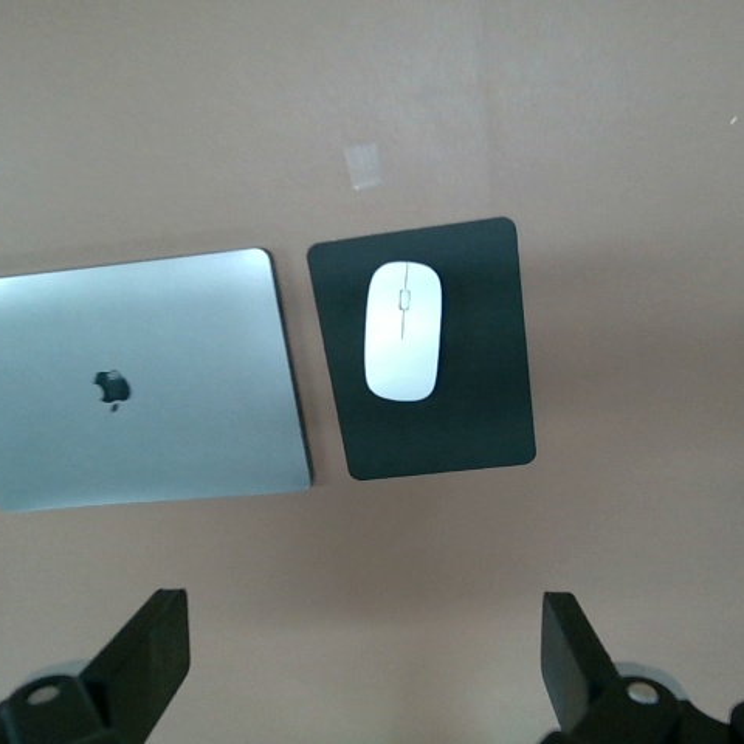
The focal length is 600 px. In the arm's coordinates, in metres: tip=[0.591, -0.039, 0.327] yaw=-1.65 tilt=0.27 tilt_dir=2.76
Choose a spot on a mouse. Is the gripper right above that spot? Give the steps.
Mouse: at (405, 287)
Spot straight below the gripper: (423, 317)
Gap right in the picture ≈ -0.014 m
Gap up in the picture ≈ 0.022 m
Picture right, in the arm's axes = (cos(yaw), sin(yaw)) = (cos(-1.65), sin(-1.65)) = (-0.079, -0.997)
Picture up, in the arm's axes = (-sin(yaw), cos(yaw)) = (0.997, -0.079)
Move = gap right × picture right + gap up × picture up = -0.014 × (-0.079, -0.997) + 0.022 × (0.997, -0.079) = (0.023, 0.012) m
Goal = tip + move = (0.591, -0.039) + (0.023, 0.012) = (0.614, -0.027) m
Distance to move = √(0.023² + 0.012²) = 0.026 m
Lined up (within 0.02 m)? 0.026 ≥ 0.02, so no
